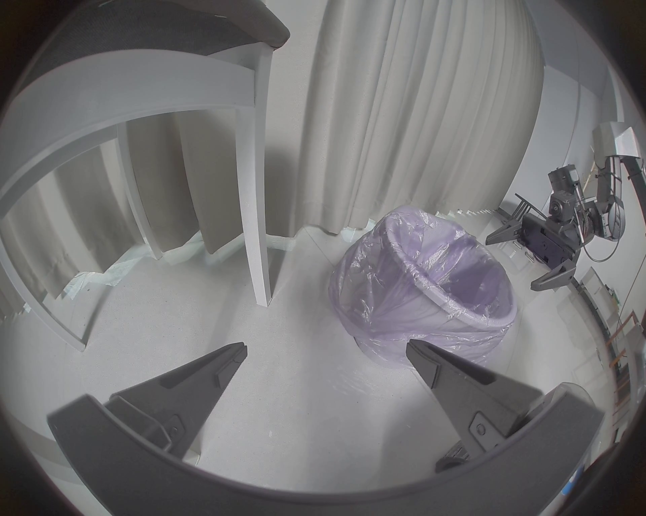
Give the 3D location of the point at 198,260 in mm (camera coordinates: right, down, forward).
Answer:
(-351, 8, 437)

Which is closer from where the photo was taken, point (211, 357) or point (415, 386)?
point (211, 357)

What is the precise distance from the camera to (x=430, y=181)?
2.205 ft

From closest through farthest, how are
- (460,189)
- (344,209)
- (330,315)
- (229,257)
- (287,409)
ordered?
(287,409) < (330,315) < (229,257) < (344,209) < (460,189)

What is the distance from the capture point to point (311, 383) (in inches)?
10.71

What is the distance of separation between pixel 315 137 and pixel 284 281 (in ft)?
1.28

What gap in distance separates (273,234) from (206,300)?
0.27 metres

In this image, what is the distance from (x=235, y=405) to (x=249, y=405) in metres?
0.02

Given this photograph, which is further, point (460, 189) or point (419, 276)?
point (460, 189)

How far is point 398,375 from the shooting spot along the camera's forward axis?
0.30m

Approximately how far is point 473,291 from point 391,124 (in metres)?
0.46

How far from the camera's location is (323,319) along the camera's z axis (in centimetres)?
37.6

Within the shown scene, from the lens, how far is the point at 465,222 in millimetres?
1065

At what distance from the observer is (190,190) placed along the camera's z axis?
0.31 metres

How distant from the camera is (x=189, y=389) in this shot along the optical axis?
4.5 cm

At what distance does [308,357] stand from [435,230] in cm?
34.4

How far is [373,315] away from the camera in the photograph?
210 millimetres

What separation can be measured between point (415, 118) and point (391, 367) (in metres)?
0.70

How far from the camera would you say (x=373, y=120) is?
37.5 cm

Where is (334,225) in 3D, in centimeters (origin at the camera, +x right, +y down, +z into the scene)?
(4.3, -10.7, 56.9)

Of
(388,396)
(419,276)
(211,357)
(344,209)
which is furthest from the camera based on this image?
(344,209)

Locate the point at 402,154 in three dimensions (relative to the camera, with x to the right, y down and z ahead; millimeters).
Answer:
(279, -356, 513)

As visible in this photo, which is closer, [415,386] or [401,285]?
[401,285]
